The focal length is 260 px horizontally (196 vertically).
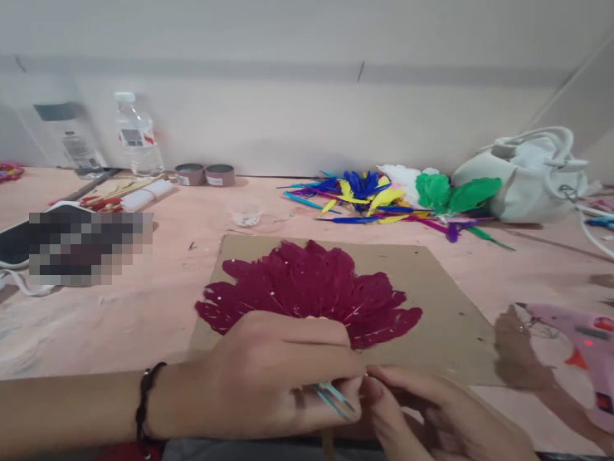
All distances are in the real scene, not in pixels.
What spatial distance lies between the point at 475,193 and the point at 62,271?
675 millimetres

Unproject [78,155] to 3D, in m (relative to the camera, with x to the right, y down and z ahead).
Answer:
(-0.488, -0.212, 0.490)

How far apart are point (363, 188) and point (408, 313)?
0.348m

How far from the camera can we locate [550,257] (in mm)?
477

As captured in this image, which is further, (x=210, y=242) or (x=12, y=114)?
(x=12, y=114)

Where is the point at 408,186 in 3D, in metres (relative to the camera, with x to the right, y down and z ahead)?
(0.205, -0.121, 0.579)

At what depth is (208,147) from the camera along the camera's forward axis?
57.0 centimetres

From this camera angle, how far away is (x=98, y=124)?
1.582 ft

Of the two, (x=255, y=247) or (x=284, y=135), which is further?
(x=284, y=135)

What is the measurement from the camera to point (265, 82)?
21.99 inches

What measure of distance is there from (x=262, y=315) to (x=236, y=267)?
18.7cm

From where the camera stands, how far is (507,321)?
1.142ft

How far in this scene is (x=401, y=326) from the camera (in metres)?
0.310

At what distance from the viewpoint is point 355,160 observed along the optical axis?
64.1 centimetres

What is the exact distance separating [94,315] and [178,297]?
9.0cm

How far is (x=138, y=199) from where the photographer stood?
17.99 inches

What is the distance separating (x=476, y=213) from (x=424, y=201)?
105mm

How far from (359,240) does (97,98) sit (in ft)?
2.022

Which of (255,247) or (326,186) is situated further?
(326,186)

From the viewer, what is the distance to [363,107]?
0.624 meters

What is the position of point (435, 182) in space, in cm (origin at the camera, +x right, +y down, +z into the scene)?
(24.9, -12.7, 56.4)
